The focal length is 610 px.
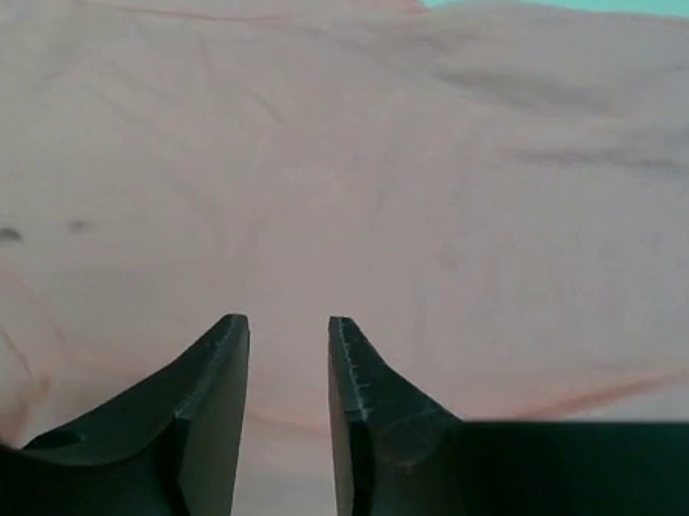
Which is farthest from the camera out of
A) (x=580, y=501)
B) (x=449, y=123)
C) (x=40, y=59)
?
(x=449, y=123)

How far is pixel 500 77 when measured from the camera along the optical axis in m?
0.36

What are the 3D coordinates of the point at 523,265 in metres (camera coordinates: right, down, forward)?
(0.110, 0.005, 0.380)

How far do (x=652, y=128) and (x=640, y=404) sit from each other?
0.19 meters

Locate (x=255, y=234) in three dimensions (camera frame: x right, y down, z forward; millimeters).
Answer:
(-47, -12, 313)

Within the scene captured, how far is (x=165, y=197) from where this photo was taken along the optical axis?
0.967 feet

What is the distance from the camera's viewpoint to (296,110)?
0.32 m

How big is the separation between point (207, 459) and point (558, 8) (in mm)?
372

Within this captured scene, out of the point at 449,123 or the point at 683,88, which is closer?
the point at 449,123

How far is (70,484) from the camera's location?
0.144 feet

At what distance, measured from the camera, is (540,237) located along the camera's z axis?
384 mm

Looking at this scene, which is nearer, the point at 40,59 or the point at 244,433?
the point at 40,59

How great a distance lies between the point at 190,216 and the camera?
30.0cm

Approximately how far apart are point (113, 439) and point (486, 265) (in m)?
0.32

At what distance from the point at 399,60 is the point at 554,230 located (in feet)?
0.47

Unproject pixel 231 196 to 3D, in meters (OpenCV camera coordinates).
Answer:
(-0.058, -0.031, 0.308)

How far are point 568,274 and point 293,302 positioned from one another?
0.604ft

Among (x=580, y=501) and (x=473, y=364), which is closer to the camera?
(x=580, y=501)

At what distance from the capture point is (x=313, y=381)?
1.085 ft

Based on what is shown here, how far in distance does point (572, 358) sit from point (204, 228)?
252mm

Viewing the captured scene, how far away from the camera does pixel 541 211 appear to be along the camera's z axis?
38.4 cm

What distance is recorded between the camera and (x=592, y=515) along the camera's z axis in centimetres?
3.2

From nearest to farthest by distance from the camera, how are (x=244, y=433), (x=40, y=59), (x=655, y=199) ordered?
(x=40, y=59)
(x=244, y=433)
(x=655, y=199)
